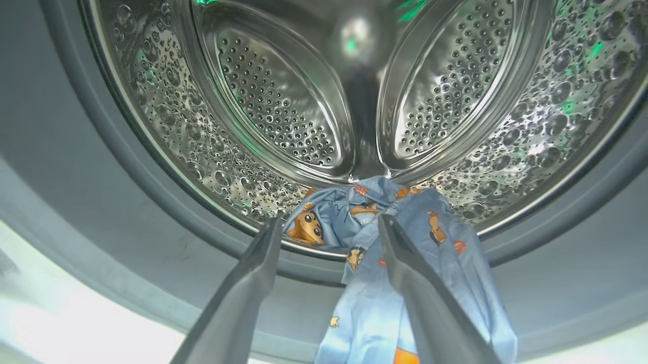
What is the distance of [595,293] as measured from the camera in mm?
130

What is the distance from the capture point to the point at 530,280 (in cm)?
15.9

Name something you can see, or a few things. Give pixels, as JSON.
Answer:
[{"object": "clothes", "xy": [440, 262]}]

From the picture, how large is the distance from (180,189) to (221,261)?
2.19 inches

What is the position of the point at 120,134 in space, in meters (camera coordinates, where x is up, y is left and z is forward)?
(0.030, 0.104, 0.124)

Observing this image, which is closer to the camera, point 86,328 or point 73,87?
point 73,87

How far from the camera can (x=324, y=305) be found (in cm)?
16.9

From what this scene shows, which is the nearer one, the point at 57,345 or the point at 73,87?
the point at 73,87

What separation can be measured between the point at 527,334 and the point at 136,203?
23.4 centimetres

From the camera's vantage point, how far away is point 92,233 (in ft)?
0.34

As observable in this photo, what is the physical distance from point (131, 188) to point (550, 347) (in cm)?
25.1

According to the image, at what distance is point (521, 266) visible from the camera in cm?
17.0

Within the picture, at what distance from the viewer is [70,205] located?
0.318 ft

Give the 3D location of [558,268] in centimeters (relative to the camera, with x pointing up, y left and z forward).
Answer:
(-4.8, -14.9, 15.2)

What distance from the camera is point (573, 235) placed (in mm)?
157

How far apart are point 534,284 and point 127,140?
10.13 inches

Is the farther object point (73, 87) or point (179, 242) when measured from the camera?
point (179, 242)

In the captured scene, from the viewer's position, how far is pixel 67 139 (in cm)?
9.4
